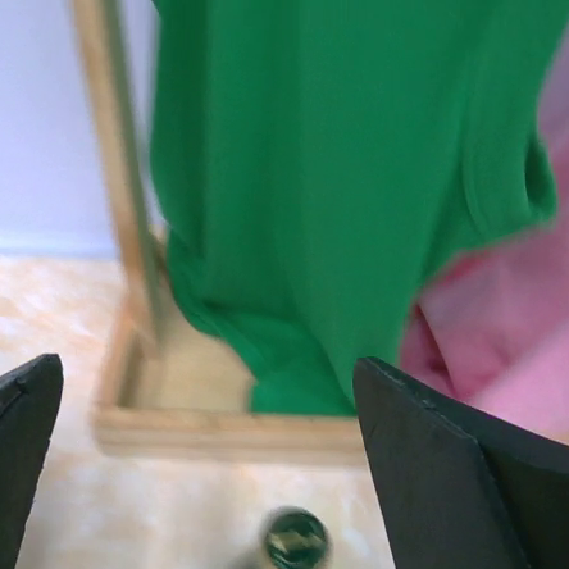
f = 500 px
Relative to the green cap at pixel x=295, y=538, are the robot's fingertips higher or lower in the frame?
The robot's fingertips are higher in the frame.
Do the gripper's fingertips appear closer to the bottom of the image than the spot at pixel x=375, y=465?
No.
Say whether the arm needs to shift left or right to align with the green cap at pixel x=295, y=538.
Right, no doubt.
